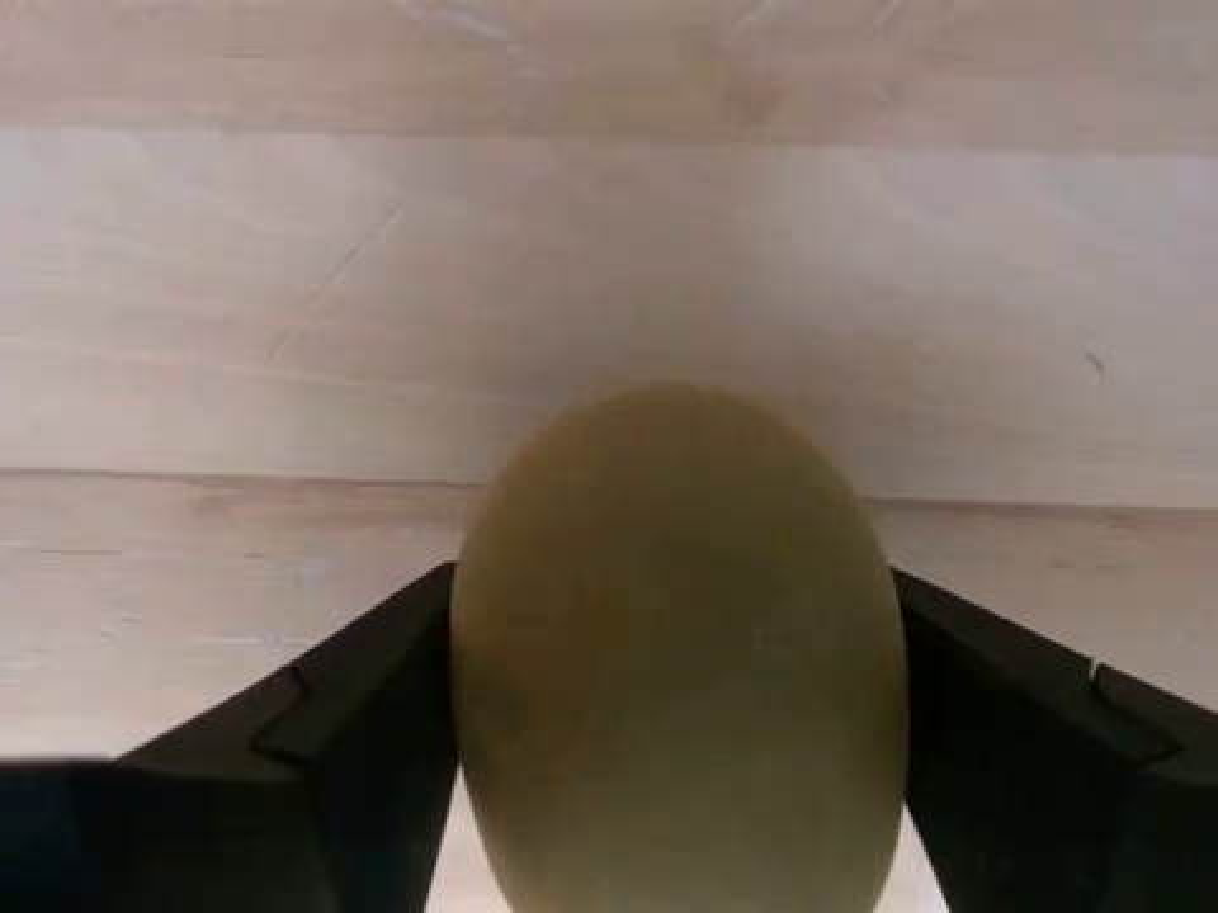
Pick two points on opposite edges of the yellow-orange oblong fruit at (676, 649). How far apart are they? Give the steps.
Actual size ~ 4.5 cm
Opposite edges: (455, 649), (902, 649)
Size in pixels = 902 - 455 = 447 px
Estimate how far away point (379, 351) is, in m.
0.12
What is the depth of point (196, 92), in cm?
10.5
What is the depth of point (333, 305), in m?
0.11
